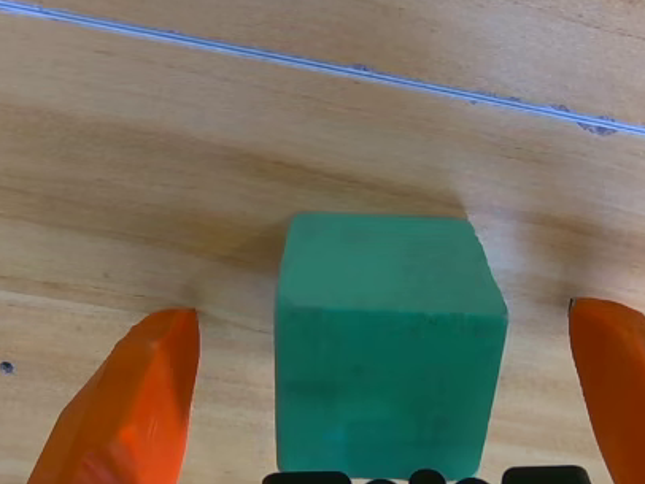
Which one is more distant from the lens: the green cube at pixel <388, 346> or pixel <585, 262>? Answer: pixel <585, 262>
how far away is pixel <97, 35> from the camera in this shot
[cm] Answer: 12.7 cm
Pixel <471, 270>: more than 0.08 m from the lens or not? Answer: yes
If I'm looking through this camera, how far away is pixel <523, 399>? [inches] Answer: 6.4 in
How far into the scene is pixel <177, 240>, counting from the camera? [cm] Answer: 14.5 cm
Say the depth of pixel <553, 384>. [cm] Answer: 16.0 cm
